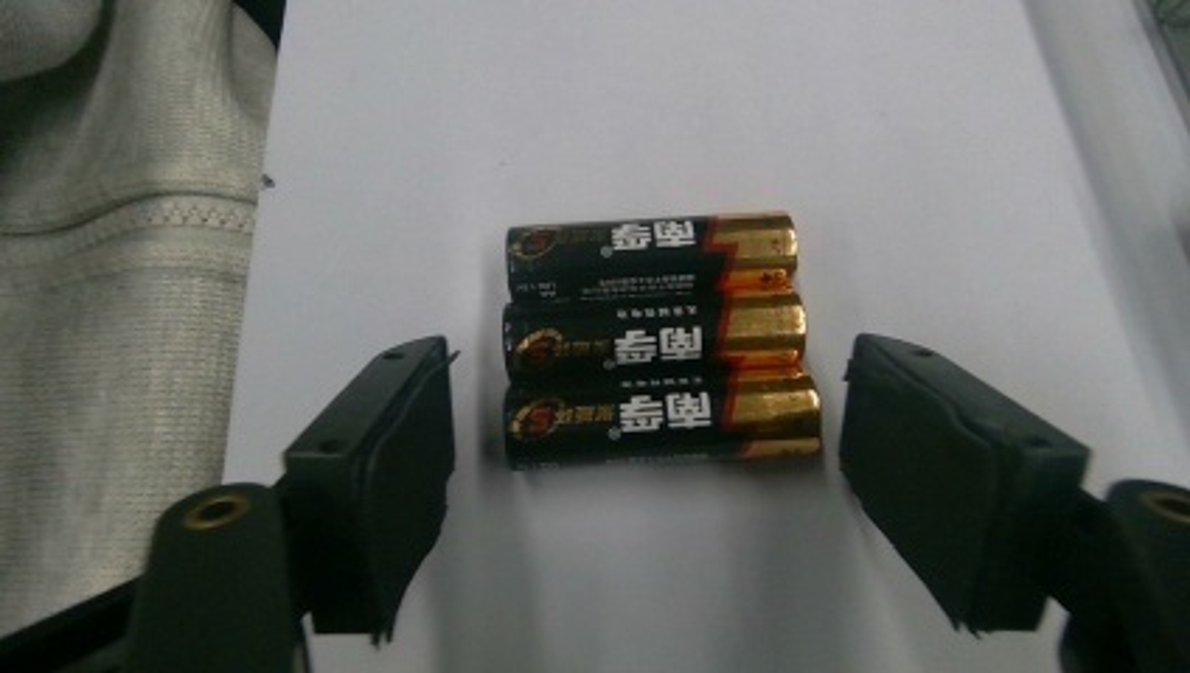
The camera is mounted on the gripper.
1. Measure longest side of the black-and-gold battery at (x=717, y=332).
The longest visible dimension of the black-and-gold battery at (x=717, y=332) is 48 mm.
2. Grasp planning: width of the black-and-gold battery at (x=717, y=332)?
Measured across, the black-and-gold battery at (x=717, y=332) comes to 11 mm.
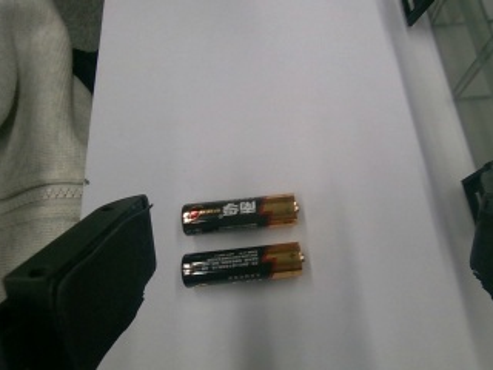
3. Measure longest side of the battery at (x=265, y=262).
The longest visible dimension of the battery at (x=265, y=262) is 48 mm.
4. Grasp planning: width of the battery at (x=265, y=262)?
Measured across, the battery at (x=265, y=262) comes to 14 mm.
